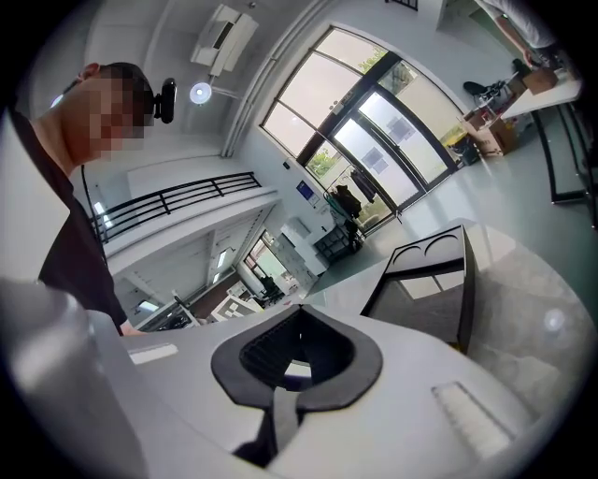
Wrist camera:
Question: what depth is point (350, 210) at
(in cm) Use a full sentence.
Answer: Point (350, 210) sits 287.5 cm from the camera.

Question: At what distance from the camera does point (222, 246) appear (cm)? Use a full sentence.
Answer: The range from the camera to point (222, 246) is 426.1 cm.

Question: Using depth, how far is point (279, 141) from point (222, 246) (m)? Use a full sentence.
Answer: Point (279, 141) and point (222, 246) are 3.688 m apart.

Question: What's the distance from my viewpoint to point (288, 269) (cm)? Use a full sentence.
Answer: Measured from the camera, point (288, 269) is 451.9 cm away.

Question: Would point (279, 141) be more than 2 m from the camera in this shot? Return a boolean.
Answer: true

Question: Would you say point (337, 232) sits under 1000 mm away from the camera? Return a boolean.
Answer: false

